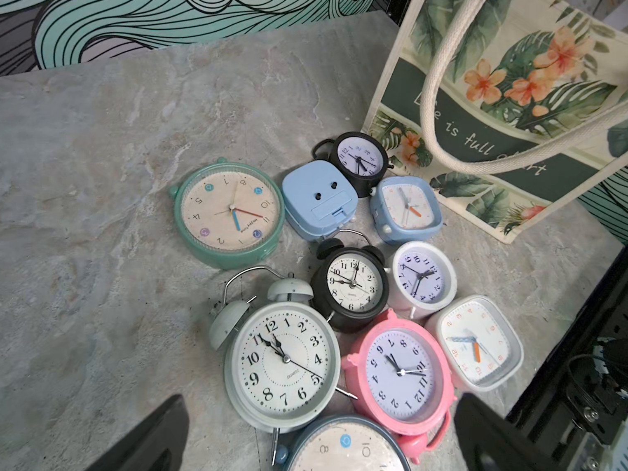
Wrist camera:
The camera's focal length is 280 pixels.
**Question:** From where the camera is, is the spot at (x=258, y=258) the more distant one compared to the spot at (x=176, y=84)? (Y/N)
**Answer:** N.

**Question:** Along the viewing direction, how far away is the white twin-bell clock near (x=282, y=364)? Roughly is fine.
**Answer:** 257 millimetres.

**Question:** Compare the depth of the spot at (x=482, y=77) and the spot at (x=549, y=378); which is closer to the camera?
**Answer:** The spot at (x=482, y=77).

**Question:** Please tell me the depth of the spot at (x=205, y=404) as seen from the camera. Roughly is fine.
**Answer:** 268 millimetres.

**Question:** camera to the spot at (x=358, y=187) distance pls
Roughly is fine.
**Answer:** 404 millimetres.

